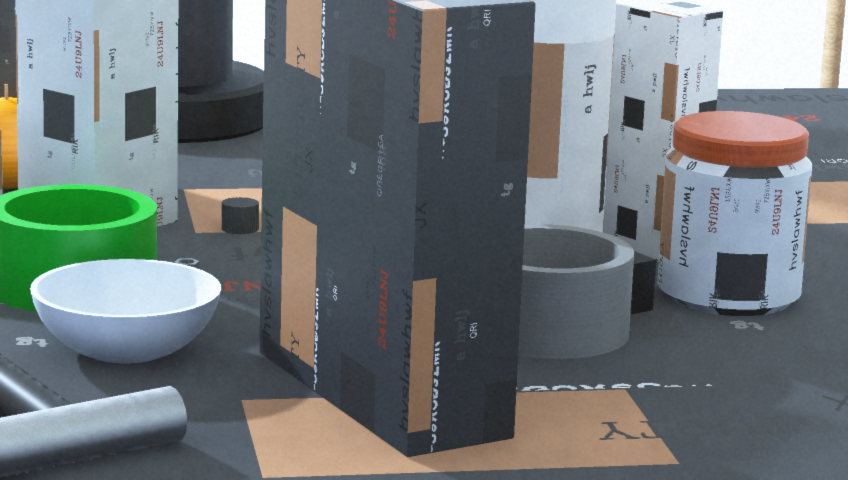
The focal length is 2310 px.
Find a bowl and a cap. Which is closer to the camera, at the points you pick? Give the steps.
Bowl: at (125, 297), depth ≈ 125.3 cm
Cap: at (240, 215), depth ≈ 142.8 cm
Depths: 125.3 < 142.8
Answer: bowl
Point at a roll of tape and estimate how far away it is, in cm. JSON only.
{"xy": [69, 244], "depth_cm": 126.1}
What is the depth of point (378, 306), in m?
1.096
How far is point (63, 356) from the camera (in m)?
1.206
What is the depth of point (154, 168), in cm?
142.6
